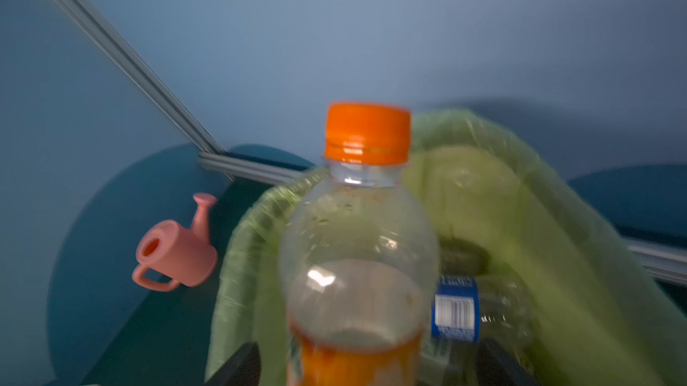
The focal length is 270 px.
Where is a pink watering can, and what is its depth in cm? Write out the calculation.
Location: (175, 251)
Edge pixels: (139, 243), (209, 241)
Span in the image = sqrt((209 - 139)^2 + (243 - 241)^2) = 70 px
True span: about 15.3 cm
Distance from the camera = focal length * true span / span in the image = 270 * 15.3 / 70 = 59.0 cm
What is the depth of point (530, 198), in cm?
20.3
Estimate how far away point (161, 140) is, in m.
0.64
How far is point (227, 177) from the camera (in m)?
0.80
